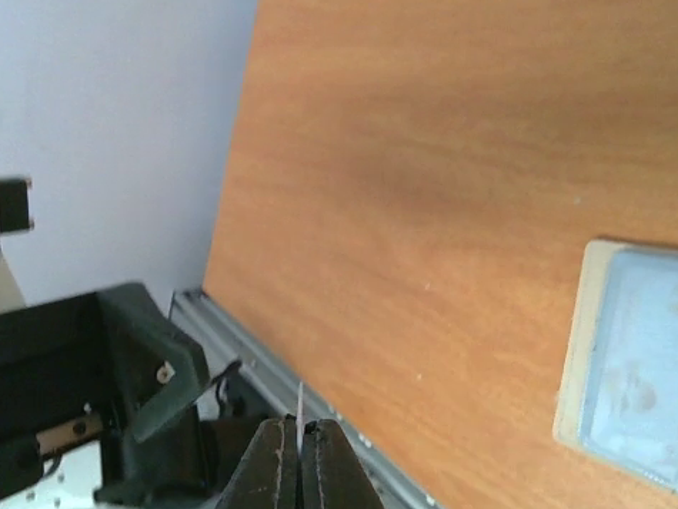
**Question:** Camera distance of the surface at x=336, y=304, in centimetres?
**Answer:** 46.2 cm

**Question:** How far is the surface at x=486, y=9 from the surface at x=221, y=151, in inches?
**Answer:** 17.7 in

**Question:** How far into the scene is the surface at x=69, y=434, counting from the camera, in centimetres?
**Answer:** 22.5 cm

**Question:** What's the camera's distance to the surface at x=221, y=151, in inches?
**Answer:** 28.9 in

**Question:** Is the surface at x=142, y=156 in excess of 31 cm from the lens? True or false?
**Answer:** true

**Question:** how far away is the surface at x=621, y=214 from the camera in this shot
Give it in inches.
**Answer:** 11.0 in

